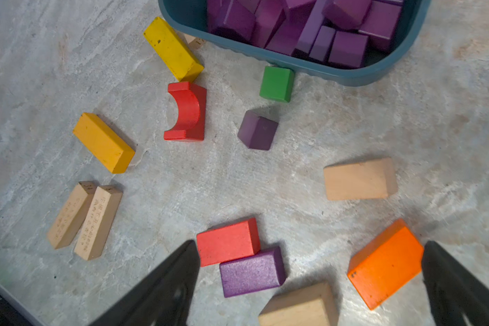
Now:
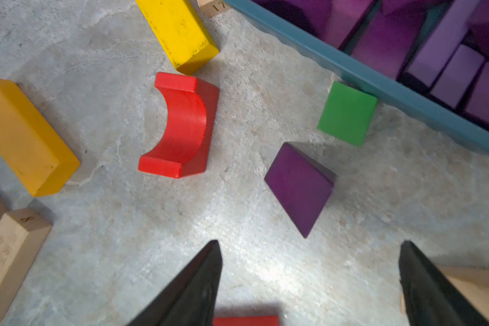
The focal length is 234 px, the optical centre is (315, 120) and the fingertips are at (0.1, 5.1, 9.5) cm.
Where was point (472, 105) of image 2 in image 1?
[331, 57]
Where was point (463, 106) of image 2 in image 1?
[327, 59]
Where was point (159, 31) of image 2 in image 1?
[168, 63]
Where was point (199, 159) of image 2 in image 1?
[198, 130]
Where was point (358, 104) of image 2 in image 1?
[279, 76]
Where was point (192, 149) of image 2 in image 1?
[192, 124]
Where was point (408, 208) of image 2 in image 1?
[323, 133]
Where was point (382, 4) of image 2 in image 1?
[286, 16]
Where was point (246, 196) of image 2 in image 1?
[228, 149]
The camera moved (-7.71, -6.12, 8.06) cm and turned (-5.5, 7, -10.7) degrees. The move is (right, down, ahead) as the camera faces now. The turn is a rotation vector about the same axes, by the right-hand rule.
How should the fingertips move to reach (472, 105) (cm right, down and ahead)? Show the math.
Match in image 1: (331, 57)
Lens distortion: small
Corrected for the turn = (331, 57) rotated by (5.5, -7, 10.7) degrees = (316, 34)
Shift in x = 316 - 472 = -156 px
Pixels from centre = 316 - 315 = 1 px
Depth = (focal length * move right - pixels from centre * move ahead) / shift = (234 * (-7.71) - 1 * 8.06) / (-156) = (-1804.14 - 8.06) / (-156) = -1812.2 / (-156) = 11.6 cm
Right of the camera = (x - centre x) * depth / focal length = (472 - 315) * 11.6 / 234 = 7.8 cm
Down from the camera = (y - centre y) * depth / focal length = (105 - 120) * 11.6 / 234 = -0.7 cm
From the fingertips = (right, down, depth) - fingertips = (7.8, -0.7, 11.6) - (0.1, 5.1, 9.5) = (7.7, -5.8, 2.1) cm
Would the fingertips close on that exact spot? no
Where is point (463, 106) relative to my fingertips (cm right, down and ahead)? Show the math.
Match in image 1: (327, 59)
Lens distortion: small
Corrected for the turn = (327, 59) rotated by (5.5, -7, 10.7) degrees = (312, 35)
Shift in x = 312 - 463 = -151 px
Pixels from centre = 312 - 315 = -3 px
Depth = (focal length * move right - pixels from centre * move ahead) / shift = (234 * (-7.71) - (-3) * 8.06) / (-151) = (-1804.14 - (-24.18)) / (-151) = -1779.96 / (-151) = 11.8 cm
Right of the camera = (x - centre x) * depth / focal length = (463 - 315) * 11.8 / 234 = 7.5 cm
Down from the camera = (y - centre y) * depth / focal length = (106 - 120) * 11.8 / 234 = -0.7 cm
From the fingertips = (right, down, depth) - fingertips = (7.5, -0.7, 11.8) - (0.1, 5.1, 9.5) = (7.4, -5.8, 2.3) cm
Would the fingertips close on that exact spot? no
